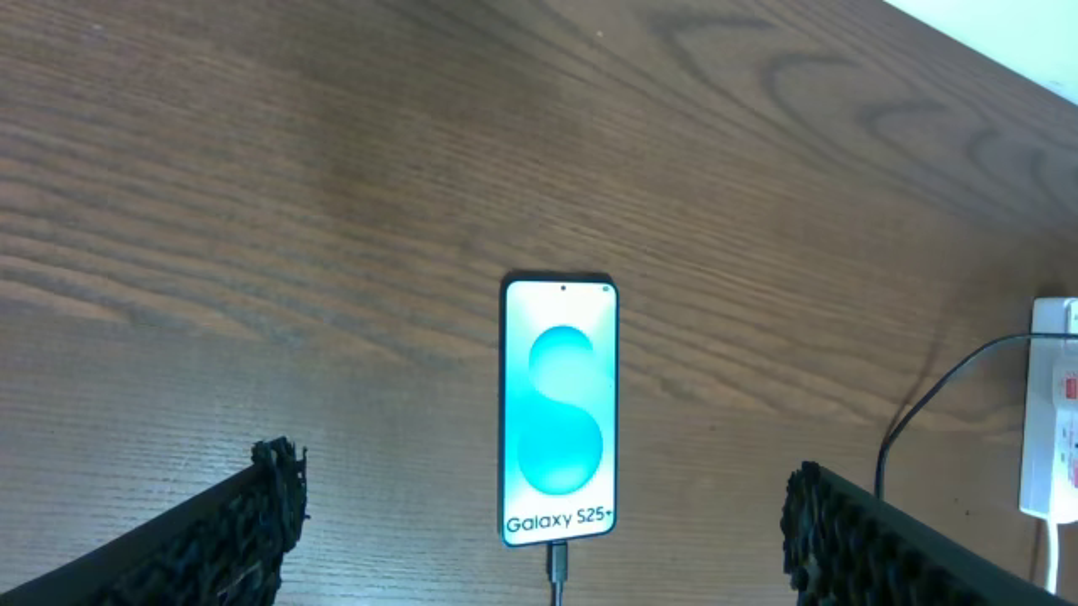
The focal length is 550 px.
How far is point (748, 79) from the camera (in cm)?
40.1
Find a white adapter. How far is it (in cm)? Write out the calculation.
Location: (1050, 445)
Edges: (1048, 298), (1048, 520)
Size in pixels = 520 − 298 = 222 px
True size ≈ 20.4 cm
Depth = focal length × true size / size in pixels = 550 × 20.4 / 222 = 50.5 cm
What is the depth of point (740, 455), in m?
0.390
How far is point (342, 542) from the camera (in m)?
0.292
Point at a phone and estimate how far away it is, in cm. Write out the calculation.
Location: (560, 305)
Edges: (558, 273), (558, 539)
Size in pixels = 539 − 273 = 266 px
True size ≈ 16.1 cm
Depth = focal length × true size / size in pixels = 550 × 16.1 / 266 = 33.3 cm
